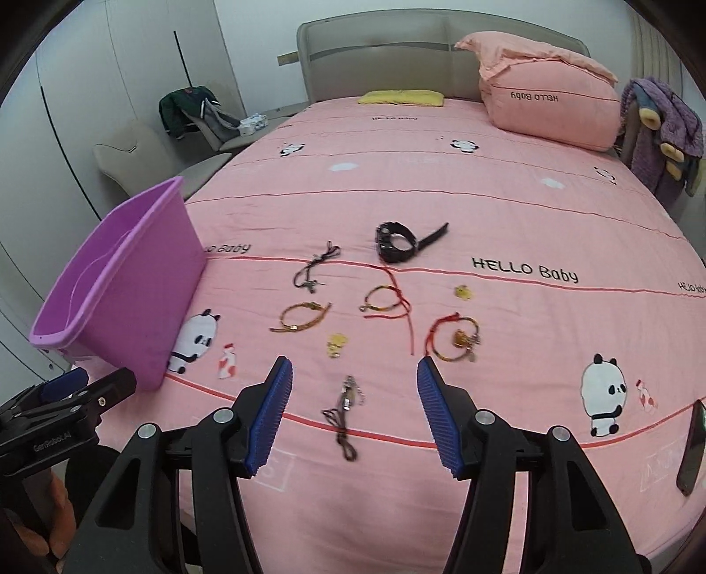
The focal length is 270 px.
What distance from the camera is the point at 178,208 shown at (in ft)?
1.22

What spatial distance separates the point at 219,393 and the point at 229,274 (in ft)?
0.74

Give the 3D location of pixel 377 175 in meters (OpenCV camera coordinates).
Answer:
(0.056, -0.309, 0.615)

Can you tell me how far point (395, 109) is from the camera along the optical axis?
108.2 cm

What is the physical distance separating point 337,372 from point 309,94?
1.86 metres

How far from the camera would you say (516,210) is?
1.528 ft

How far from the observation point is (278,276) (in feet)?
1.40

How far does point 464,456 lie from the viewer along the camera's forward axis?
6.4 cm

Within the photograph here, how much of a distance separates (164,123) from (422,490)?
190.1 cm

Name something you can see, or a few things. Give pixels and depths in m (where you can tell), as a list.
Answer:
- gold-brown bracelet [300, 315]
- red charm bracelet [454, 337]
- purple bin [119, 282]
- dark phone [692, 446]
- yellow charm [336, 344]: 0.329 m
- pink pillow [547, 106]: 0.615 m

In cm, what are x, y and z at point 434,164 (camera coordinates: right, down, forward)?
(20.8, -35.8, 62.3)

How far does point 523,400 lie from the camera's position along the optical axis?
0.803ft

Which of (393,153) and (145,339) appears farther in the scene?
(393,153)

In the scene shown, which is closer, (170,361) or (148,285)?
(148,285)

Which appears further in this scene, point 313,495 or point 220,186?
point 220,186

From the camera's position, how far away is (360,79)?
1.25 metres

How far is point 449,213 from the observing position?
0.48m

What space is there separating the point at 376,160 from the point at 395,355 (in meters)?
0.58
